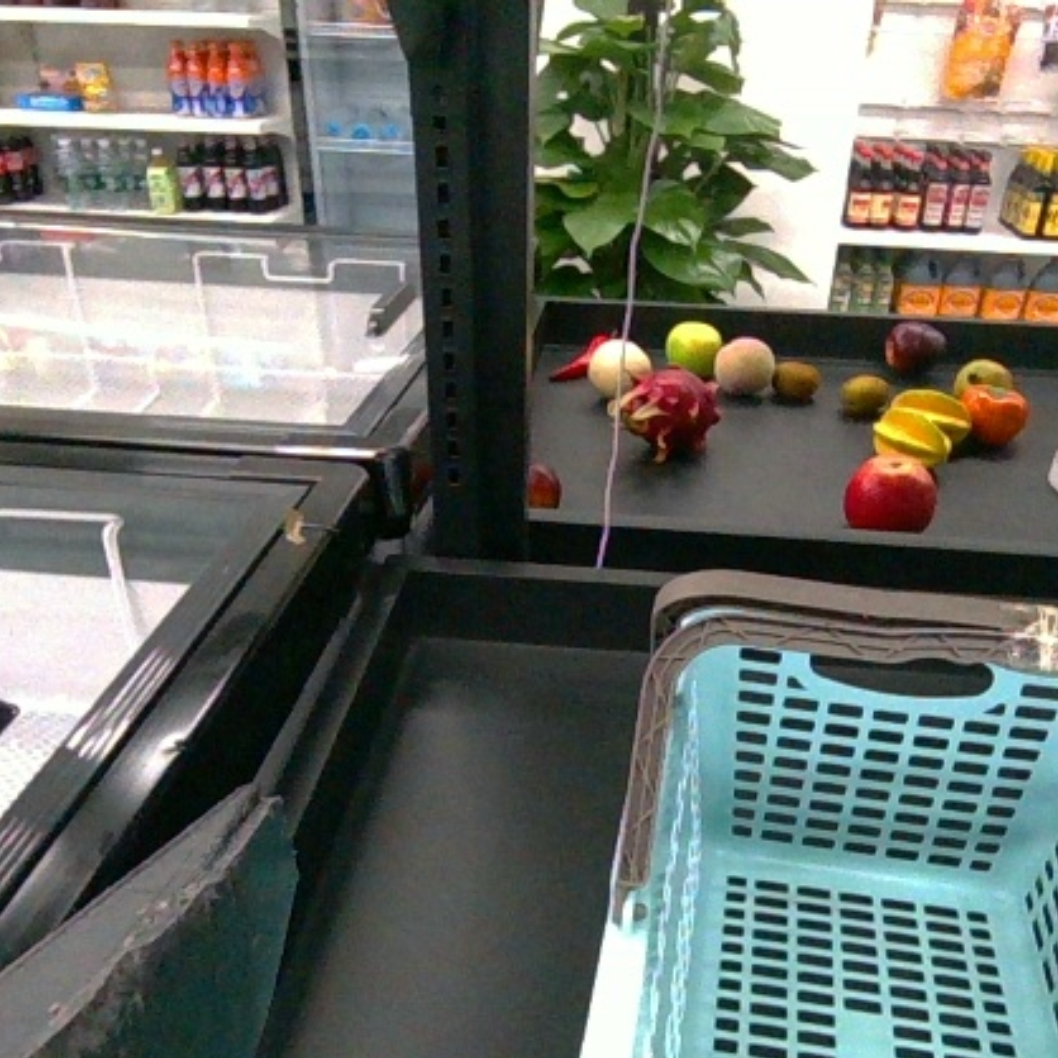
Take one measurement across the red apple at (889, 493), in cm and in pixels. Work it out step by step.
Real span ~ 9.4 cm
Opposite edges: (846, 493), (935, 493)
Span in the image = 935 - 846 = 89 px
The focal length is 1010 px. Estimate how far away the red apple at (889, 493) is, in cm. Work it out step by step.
Distance from the camera = focal length * real span / span in the image = 1010 * 9.4 / 89 = 106.7 cm
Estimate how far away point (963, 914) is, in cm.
66.8
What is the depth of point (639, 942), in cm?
40.6
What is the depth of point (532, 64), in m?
0.73
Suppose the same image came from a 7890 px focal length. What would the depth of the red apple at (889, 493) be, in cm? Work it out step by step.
Distance from the camera = focal length * real span / span in the image = 7890 * 9.4 / 89 = 833.3 cm
